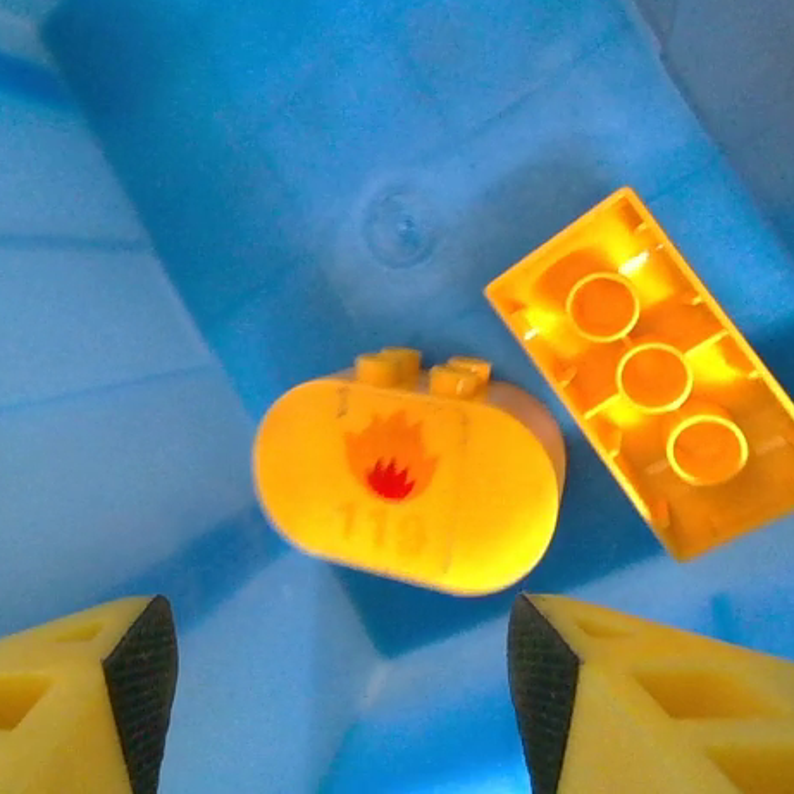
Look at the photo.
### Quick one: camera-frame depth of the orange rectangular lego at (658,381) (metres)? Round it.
0.12 metres

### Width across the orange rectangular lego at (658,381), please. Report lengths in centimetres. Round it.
3 centimetres

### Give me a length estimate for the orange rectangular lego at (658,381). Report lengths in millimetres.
63 millimetres

